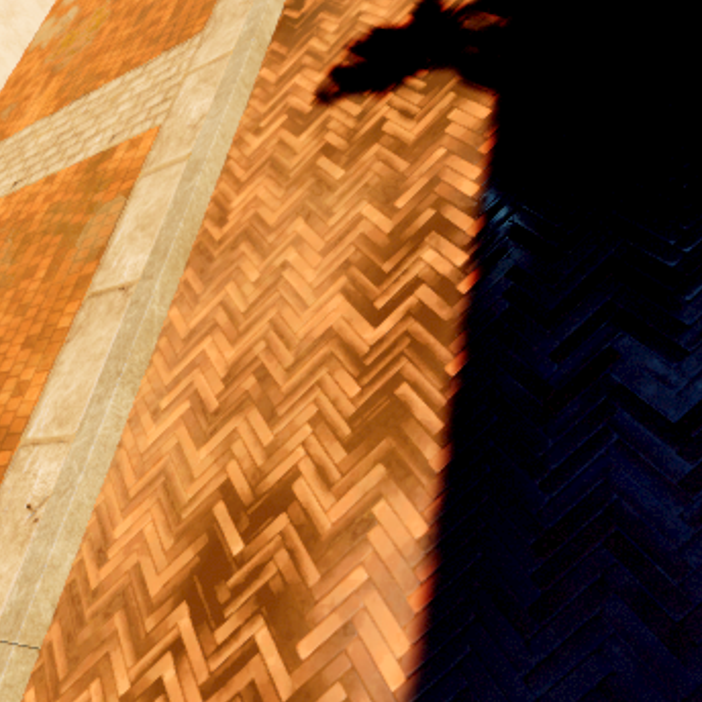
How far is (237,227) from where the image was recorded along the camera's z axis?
15.6 feet

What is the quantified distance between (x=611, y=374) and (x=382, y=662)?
1456mm

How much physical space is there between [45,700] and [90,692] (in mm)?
347

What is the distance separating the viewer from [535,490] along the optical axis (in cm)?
249

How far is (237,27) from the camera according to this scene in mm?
6282

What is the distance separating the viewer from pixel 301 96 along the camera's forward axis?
17.2 ft

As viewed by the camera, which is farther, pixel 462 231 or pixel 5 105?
pixel 5 105

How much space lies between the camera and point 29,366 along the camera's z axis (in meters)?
5.17

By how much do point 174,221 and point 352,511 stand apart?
9.72 ft

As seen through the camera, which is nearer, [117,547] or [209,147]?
[117,547]

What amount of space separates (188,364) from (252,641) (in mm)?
1924

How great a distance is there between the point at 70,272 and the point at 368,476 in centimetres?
379

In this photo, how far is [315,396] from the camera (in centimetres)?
344

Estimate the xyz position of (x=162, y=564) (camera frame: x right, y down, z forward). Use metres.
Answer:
(-0.99, 1.14, 3.41)

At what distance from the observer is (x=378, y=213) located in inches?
155

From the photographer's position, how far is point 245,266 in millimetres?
4440

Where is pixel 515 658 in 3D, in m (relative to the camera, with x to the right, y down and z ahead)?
(0.58, 1.09, 2.20)

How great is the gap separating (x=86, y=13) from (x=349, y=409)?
354 inches

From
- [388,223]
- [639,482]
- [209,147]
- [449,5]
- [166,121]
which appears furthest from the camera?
[166,121]

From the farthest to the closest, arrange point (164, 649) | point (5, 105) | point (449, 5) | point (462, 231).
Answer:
point (5, 105) → point (449, 5) → point (462, 231) → point (164, 649)

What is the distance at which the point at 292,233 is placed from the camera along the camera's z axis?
4.33 meters

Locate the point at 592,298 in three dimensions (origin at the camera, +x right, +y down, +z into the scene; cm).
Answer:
(105, -22, 282)

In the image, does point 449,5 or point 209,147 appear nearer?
point 449,5
